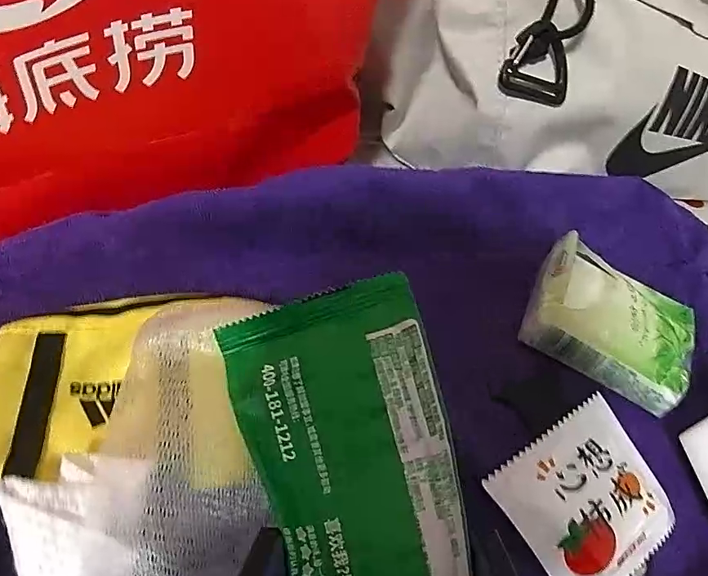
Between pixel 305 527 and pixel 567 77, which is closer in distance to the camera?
pixel 305 527

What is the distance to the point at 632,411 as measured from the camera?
18.5 cm

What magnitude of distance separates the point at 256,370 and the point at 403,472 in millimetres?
46

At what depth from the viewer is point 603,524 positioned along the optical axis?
0.483ft

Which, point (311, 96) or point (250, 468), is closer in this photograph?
point (250, 468)

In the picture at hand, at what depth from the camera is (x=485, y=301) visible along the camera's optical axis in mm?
205

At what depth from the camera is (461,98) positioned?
21.0 cm

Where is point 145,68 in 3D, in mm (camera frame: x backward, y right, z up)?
(-148, -68, 78)

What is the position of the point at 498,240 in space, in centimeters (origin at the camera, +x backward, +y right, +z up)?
(-21.7, 6.3, 2.3)

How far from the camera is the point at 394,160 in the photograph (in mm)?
262

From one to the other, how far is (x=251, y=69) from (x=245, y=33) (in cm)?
1.5

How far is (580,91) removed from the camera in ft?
0.662

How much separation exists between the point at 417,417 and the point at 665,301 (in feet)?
0.488

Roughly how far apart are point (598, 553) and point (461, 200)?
14.9cm

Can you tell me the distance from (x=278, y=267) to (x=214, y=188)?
0.043 m

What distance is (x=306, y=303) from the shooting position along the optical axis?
5.21 inches

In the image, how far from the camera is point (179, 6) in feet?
0.442

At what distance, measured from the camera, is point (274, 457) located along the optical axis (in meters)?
0.116

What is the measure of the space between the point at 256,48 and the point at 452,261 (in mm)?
118

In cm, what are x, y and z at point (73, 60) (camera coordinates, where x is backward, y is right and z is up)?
(-13.3, -8.9, 8.0)

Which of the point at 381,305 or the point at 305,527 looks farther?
the point at 381,305

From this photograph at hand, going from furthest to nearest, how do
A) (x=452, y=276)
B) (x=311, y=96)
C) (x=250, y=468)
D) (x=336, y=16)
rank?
(x=452, y=276) > (x=311, y=96) > (x=336, y=16) > (x=250, y=468)

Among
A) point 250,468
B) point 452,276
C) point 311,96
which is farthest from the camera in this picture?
point 452,276
